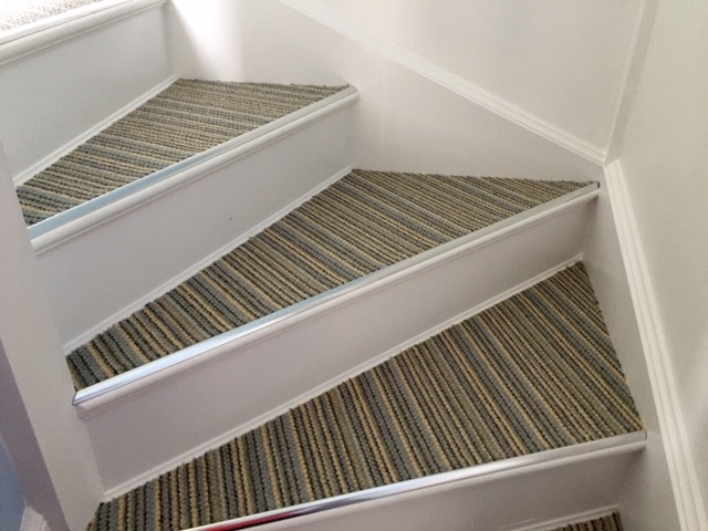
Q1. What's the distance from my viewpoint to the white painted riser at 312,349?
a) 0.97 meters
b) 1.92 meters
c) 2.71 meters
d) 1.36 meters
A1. d) 1.36 meters

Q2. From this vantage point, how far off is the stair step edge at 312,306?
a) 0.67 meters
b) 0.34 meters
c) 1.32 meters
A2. c) 1.32 meters

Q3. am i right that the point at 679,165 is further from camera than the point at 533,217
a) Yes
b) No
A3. b) No

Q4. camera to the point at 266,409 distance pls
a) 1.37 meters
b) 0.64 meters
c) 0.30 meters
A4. a) 1.37 meters

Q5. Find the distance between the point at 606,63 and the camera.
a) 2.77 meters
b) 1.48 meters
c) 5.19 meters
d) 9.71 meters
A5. b) 1.48 meters

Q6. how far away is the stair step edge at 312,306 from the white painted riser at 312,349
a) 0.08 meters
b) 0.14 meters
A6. a) 0.08 meters

